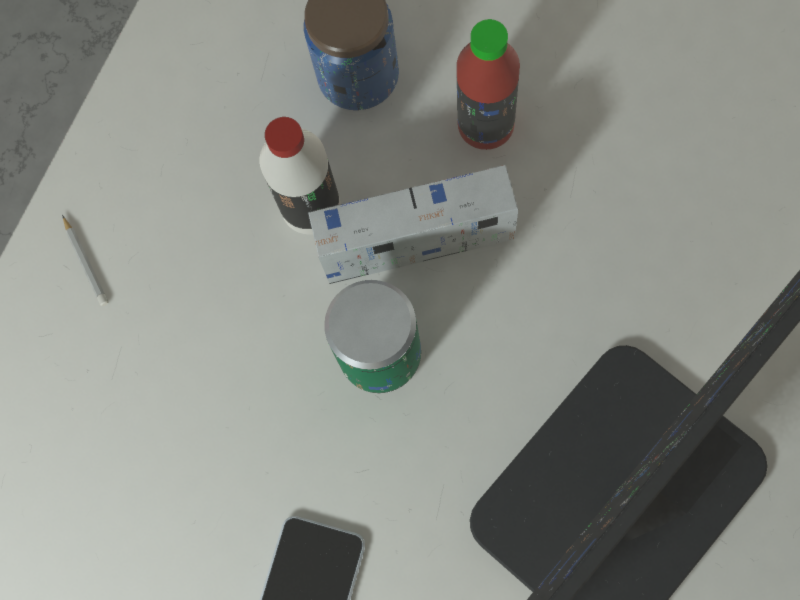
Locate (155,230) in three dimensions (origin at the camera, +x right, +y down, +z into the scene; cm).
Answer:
(-22.7, -6.5, 106.0)

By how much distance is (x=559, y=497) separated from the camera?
96.4 centimetres

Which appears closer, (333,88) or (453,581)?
(453,581)

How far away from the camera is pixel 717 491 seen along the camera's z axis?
958mm

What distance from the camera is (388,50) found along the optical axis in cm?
100.5

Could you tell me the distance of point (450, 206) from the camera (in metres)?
0.963

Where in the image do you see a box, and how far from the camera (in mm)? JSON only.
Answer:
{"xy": [415, 224], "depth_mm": 961}

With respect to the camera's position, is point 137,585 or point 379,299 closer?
point 379,299

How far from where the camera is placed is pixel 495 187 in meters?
0.965

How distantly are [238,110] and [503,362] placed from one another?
1.148 feet

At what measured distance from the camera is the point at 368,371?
914 millimetres

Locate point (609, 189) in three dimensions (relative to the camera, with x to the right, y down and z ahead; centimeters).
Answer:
(19.2, -10.1, 104.5)

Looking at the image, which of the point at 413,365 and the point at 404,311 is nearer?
the point at 404,311

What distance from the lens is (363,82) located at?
1022 mm

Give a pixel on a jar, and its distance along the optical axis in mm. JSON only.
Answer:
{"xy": [352, 50], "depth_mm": 970}

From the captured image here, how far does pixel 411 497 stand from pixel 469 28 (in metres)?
0.450

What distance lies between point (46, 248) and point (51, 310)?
2.39 inches

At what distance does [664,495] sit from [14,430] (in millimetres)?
599

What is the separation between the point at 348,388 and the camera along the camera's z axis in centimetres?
101.0
